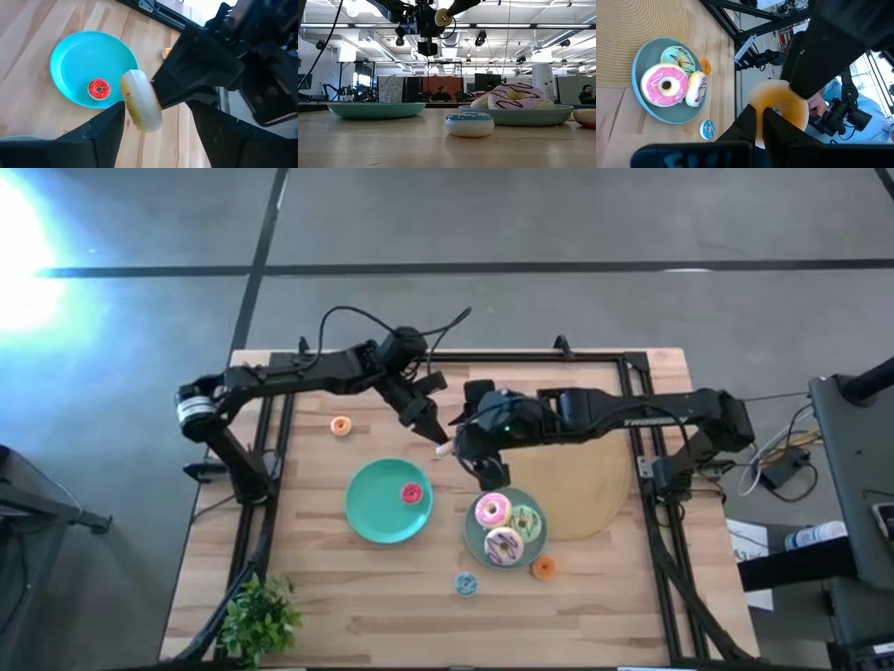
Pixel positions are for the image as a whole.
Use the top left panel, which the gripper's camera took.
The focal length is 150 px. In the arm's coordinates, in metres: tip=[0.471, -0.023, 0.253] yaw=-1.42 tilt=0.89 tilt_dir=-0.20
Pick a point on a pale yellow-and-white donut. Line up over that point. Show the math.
Pale yellow-and-white donut: at (140, 100)
Spot straight below the gripper: (162, 109)
Gap right in the image ≈ -0.021 m
Gap up in the image ≈ 0.000 m
Image right, in the arm's axes = (cos(yaw), sin(yaw)) = (cos(-1.42), sin(-1.42)) = (0.150, -0.989)
Image up, in the arm's axes = (-sin(yaw), cos(yaw)) = (0.989, 0.150)
Move = gap right × image right + gap up × image up = -0.021 × (0.150, -0.989) + 0.000 × (0.989, 0.150) = (-0.003, 0.021) m
New position = tip + move = (0.471, -0.023) + (-0.003, 0.021) = (0.468, -0.002) m
Distance to move = √((-0.003)² + 0.021²) = 0.021 m
Lined up before the move (within 0.02 m)? 0.021 ≥ 0.02, so no
